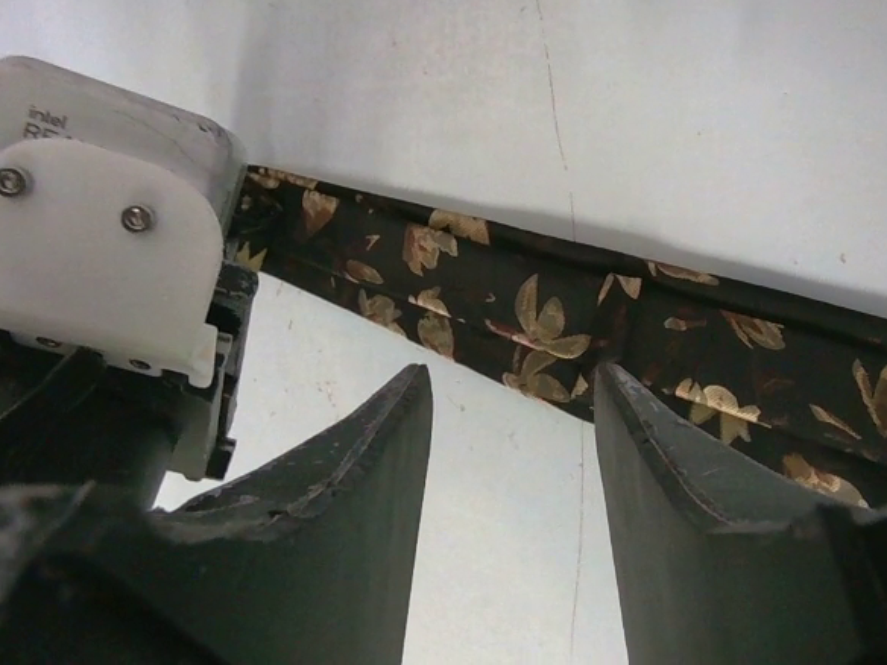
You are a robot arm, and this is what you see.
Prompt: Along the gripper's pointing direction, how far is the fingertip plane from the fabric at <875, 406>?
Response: I'd say 17 mm.

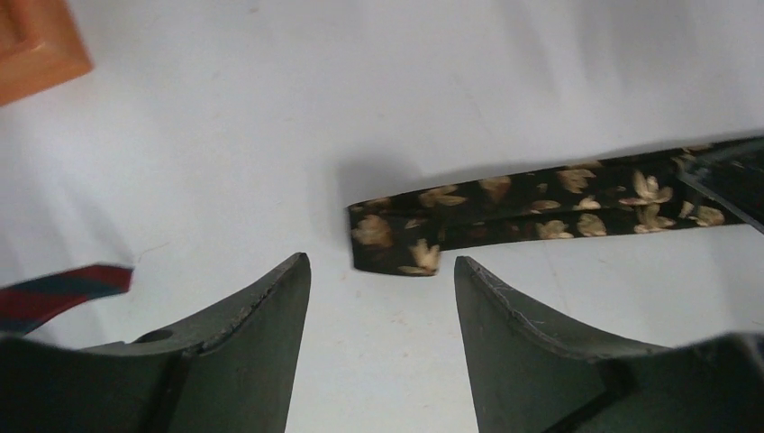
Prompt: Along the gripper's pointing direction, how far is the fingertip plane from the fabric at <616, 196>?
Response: I'd say 116 mm.

